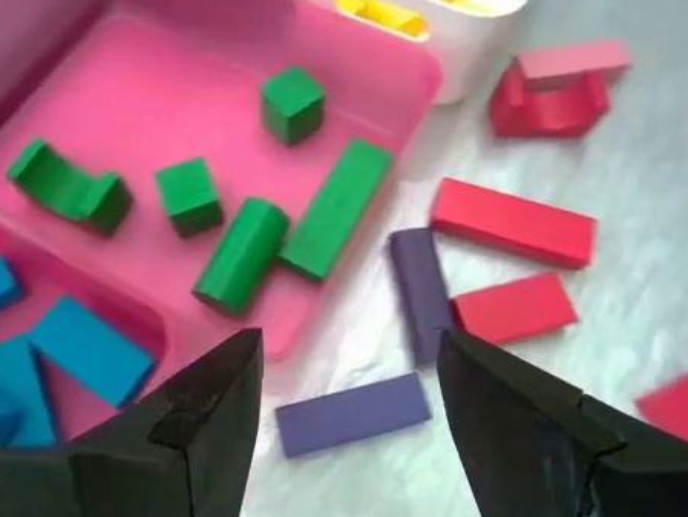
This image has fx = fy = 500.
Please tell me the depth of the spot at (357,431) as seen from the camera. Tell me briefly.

Somewhere near 9.6 inches.

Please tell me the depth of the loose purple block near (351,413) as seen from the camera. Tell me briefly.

Somewhere near 9.7 inches.

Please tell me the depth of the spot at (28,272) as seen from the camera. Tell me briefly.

Somewhere near 10.5 inches.

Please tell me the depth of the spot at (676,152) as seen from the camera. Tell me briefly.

Somewhere near 13.4 inches.

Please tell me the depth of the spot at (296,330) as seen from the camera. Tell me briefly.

Somewhere near 10.8 inches.

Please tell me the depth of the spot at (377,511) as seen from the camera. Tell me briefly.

Somewhere near 9.6 inches.

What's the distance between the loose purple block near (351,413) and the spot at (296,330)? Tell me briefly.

Around 2.1 inches, point to point.

